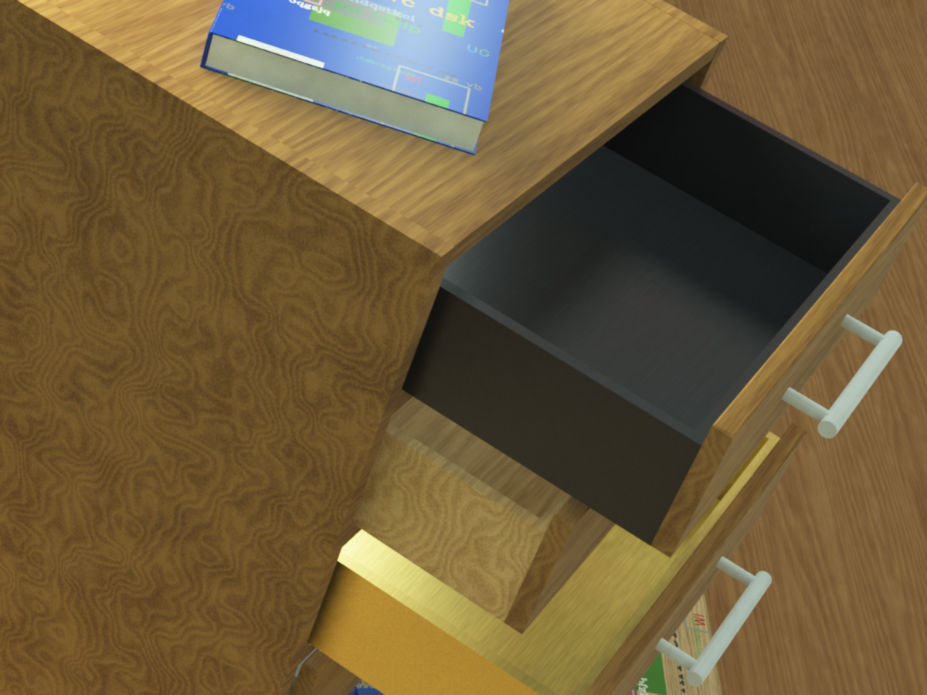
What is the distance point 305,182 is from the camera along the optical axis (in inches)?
36.92

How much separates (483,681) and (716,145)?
394mm

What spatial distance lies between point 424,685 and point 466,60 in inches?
14.26

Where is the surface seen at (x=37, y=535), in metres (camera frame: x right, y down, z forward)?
(-0.268, 0.118, 1.162)

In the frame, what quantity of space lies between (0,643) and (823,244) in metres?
0.605

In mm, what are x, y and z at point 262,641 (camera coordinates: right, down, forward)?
(-120, 175, 1101)

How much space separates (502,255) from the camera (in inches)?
44.00

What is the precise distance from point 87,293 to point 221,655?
0.240 metres

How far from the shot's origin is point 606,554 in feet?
4.113

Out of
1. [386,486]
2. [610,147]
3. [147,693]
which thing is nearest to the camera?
[386,486]

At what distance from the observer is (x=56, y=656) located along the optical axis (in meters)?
1.205

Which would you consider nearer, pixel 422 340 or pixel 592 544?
pixel 422 340

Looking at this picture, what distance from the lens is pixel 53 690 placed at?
48.11 inches

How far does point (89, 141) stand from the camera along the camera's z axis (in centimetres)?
99.9

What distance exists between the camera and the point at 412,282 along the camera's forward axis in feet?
3.055

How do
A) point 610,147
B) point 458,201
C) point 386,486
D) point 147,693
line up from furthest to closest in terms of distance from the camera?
point 610,147 > point 147,693 > point 386,486 > point 458,201

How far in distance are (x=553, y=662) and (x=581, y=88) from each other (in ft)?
1.172

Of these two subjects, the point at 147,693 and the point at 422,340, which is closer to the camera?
the point at 422,340

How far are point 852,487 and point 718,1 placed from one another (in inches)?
72.76

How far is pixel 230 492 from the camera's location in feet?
3.478

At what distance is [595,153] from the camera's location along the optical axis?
4.096 ft

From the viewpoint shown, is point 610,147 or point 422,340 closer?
point 422,340

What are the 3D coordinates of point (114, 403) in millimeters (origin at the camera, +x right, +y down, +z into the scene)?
(-203, 33, 1076)
